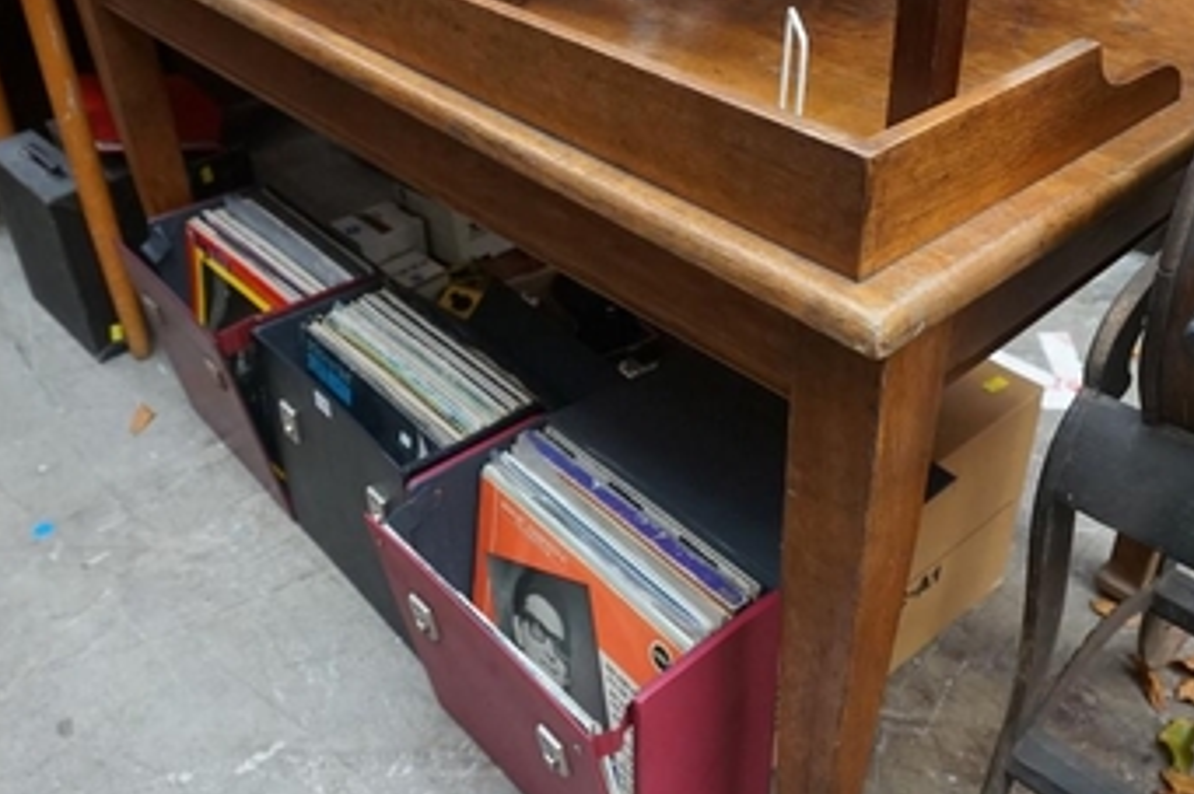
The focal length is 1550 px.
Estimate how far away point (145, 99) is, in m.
1.807
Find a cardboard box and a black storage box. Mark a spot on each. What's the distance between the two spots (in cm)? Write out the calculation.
Cardboard box: pixel (971, 501), depth ≈ 147.8 cm
Black storage box: pixel (376, 438), depth ≈ 148.3 cm
Offset across the image ≈ 57.0 cm
Depth offset = 148.3 − 147.8 = 0.5 cm
Straight-line distance = √(offset across the image² + depth offset²) = √(57.0² + 0.5²) = 57.0 cm
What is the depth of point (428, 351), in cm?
154.7
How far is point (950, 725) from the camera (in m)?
1.498
